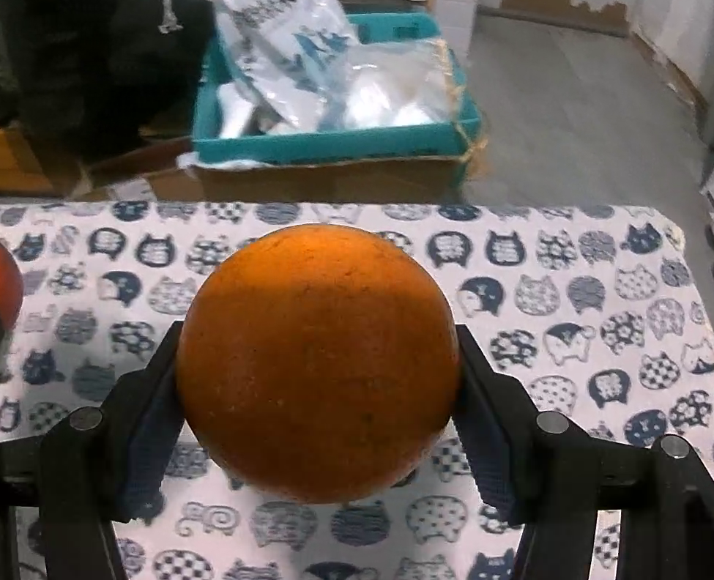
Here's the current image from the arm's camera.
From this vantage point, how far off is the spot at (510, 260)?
37.2 cm
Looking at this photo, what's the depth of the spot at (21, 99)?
47.4 cm
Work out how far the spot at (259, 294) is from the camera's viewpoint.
8.9 cm
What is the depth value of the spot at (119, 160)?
75.2 cm
